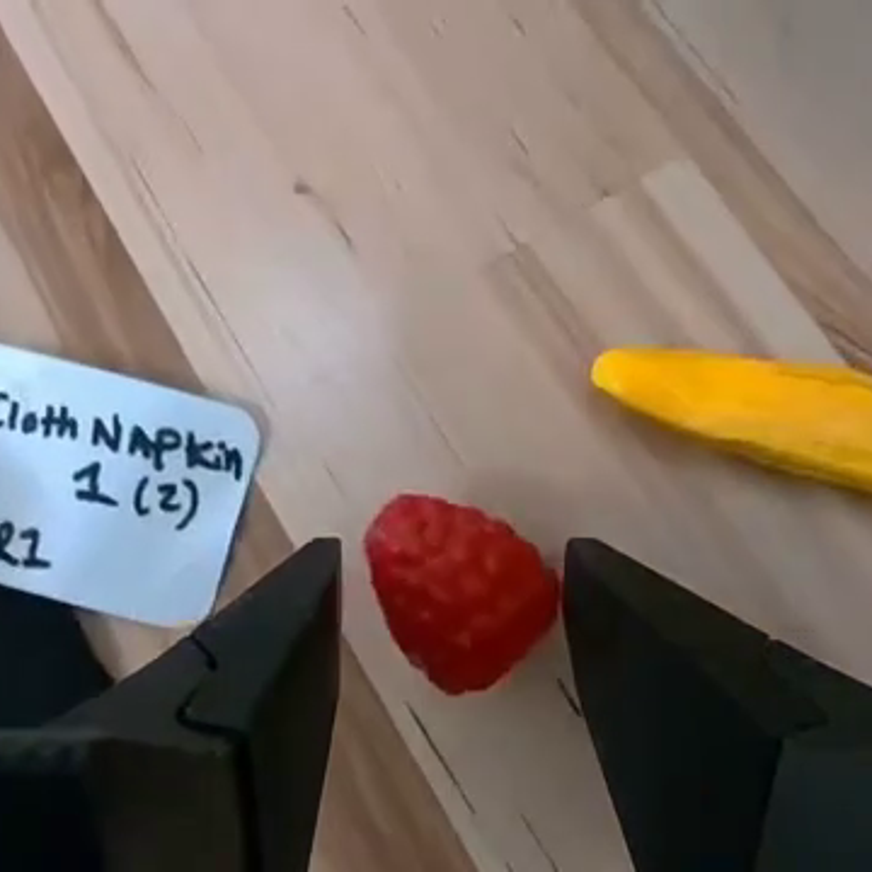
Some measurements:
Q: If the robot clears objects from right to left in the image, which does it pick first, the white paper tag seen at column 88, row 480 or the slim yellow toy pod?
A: The slim yellow toy pod.
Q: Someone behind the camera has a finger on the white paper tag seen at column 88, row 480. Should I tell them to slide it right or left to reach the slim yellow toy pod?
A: Right.
